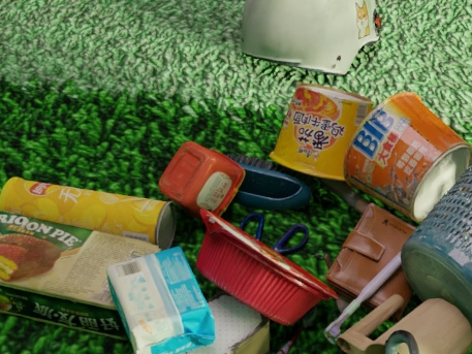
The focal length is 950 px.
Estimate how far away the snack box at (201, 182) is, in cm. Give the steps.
Opposite edges: (170, 160), (232, 199)
Physical span across the view ≈ 9.6 cm
Apparent span = √((232 − 170)² + (199 − 160)²) = 73 px
Depth = focal length × physical span / apparent span = 950 × 9.6 / 73 = 124.9 cm
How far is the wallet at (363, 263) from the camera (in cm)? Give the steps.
Opposite edges: (369, 202), (369, 307)
Physical span across the view ≈ 13.2 cm
Apparent span = 307 − 202 = 105 px
Depth = focal length × physical span / apparent span = 950 × 13.2 / 105 = 119.4 cm
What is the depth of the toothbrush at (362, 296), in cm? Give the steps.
Opposite edges: (400, 254), (327, 338)
Physical span across the view ≈ 13.4 cm
Apparent span = √((400 − 327)² + (338 − 254)²) = 111 px
Depth = focal length × physical span / apparent span = 950 × 13.4 / 111 = 114.7 cm
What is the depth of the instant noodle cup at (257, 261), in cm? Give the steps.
Opposite edges: (199, 211), (334, 296)
Physical span across the view ≈ 18.7 cm
Apparent span = √((334 − 199)² + (296 − 211)²) = 160 px
Depth = focal length × physical span / apparent span = 950 × 18.7 / 160 = 111.0 cm
